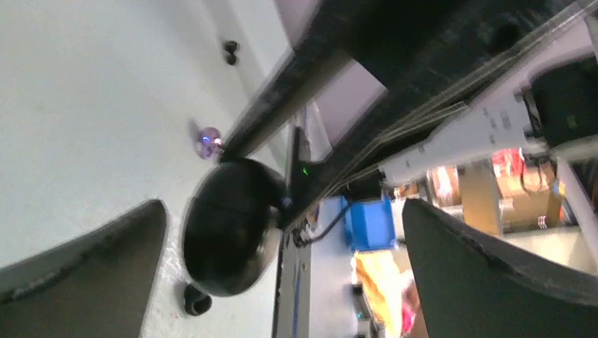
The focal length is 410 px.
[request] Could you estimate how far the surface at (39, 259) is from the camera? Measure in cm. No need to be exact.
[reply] 9 centimeters
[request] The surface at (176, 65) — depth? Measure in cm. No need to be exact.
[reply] 33 centimeters
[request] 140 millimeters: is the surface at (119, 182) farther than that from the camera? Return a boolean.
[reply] True
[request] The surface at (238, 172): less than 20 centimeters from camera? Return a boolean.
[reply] True
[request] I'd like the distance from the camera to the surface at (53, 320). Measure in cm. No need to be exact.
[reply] 8 centimeters
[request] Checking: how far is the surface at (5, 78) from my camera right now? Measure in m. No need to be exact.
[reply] 0.18 meters
